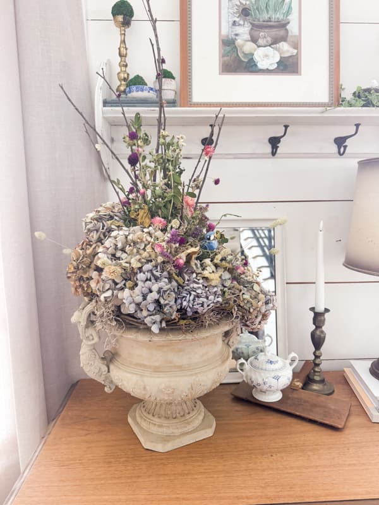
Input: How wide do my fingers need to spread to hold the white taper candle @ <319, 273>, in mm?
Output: I'd estimate 20 mm.
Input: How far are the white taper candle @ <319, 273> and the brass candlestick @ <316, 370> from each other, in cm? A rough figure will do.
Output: It comes to 27 cm.
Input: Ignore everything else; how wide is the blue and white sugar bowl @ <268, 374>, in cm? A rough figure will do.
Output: It measures about 13 cm.
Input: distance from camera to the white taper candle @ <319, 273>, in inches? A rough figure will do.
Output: The depth is 50 in.
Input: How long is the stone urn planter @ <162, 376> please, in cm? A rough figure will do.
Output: Best guess, 39 cm.
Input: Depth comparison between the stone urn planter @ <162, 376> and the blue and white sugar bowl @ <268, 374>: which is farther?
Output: The blue and white sugar bowl, I'd say.
